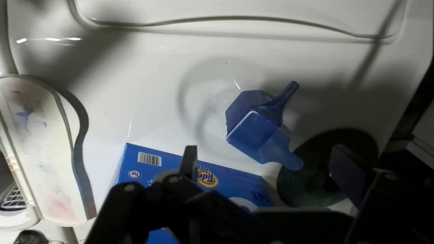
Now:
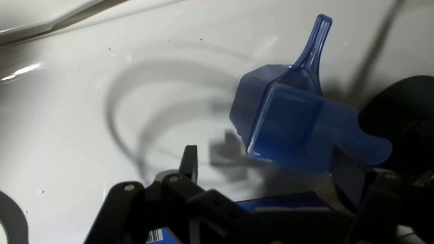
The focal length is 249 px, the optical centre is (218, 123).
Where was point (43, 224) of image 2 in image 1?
[95, 130]
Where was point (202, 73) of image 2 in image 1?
[219, 81]
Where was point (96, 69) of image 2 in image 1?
[161, 58]
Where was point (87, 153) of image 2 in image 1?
[136, 101]
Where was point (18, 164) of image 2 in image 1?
[96, 93]
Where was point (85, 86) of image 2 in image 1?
[151, 64]
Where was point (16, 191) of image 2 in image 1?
[89, 107]
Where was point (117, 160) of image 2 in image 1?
[150, 111]
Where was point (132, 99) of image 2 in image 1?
[174, 80]
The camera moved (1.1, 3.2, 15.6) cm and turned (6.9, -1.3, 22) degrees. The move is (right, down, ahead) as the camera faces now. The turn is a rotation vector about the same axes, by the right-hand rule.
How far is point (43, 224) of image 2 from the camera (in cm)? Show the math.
Same point in image 1: (95, 130)
Lens distortion: small
Without the rotation = (95, 130) rotated by (-6.9, 1.3, -22) degrees = (117, 205)
Disparity in x = 117 − 43 = 74 px
Pixels from centre = 117 − 218 = -101 px
Depth = (focal length × move right − pixels from centre × move ahead) ÷ disparity = (249 × 1.1 − (-101) × 15.6) ÷ 74 = (273.9 − (-1575.6)) ÷ 74 = 1849.5 ÷ 74 = 25.0 cm
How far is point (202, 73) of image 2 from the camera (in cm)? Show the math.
Same point in image 1: (219, 81)
Lens distortion: small
Without the rotation = (219, 81) rotated by (-6.9, 1.3, -22) degrees = (215, 112)
Disparity in y = 112 − 73 = 39 px
Pixels from centre = 112 − 123 = -11 px
Depth = (focal length × move down − pixels from centre × move ahead) ÷ disparity = (249 × 3.2 − (-11) × 15.6) ÷ 39 = (796.8 − (-171.6)) ÷ 39 = 968.4 ÷ 39 = 24.8 cm
